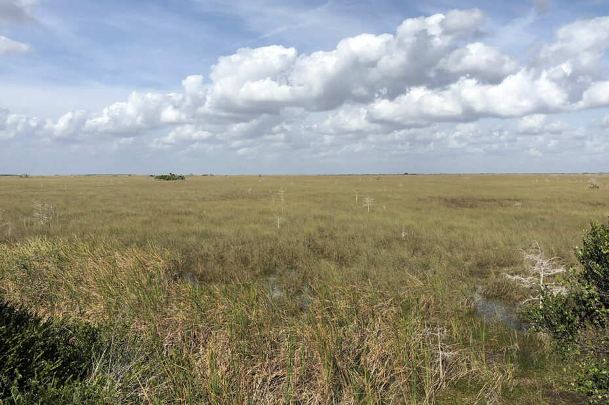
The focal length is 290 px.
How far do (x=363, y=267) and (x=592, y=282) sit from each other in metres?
5.96

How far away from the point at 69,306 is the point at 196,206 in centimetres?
1697

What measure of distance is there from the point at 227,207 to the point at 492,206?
20158 mm

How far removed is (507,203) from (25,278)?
93.4 ft

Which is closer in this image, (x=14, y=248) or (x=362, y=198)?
(x=14, y=248)

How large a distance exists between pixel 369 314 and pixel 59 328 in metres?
4.56

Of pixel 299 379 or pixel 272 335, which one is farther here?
pixel 272 335

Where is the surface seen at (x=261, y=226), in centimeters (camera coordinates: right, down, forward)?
(-225, 125, 1520)

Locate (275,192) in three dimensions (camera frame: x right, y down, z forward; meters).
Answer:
(-3.48, -1.13, 34.59)

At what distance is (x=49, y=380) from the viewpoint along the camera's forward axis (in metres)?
3.03

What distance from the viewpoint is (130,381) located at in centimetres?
353

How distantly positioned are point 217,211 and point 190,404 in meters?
18.2

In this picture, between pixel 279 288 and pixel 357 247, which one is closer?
pixel 279 288

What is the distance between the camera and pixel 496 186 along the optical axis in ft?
139

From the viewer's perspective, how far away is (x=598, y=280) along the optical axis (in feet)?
11.9

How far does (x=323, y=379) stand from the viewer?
3.79m

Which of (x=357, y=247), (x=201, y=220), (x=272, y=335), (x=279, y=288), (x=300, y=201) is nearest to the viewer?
(x=272, y=335)

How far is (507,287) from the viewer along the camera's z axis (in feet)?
26.2

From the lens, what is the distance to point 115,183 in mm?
56156

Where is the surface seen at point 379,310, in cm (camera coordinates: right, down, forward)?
(134, 193, 518)

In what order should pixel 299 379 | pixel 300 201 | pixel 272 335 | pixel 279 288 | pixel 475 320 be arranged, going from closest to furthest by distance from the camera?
1. pixel 299 379
2. pixel 272 335
3. pixel 475 320
4. pixel 279 288
5. pixel 300 201

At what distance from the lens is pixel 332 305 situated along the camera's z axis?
5598 mm

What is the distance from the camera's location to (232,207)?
878 inches
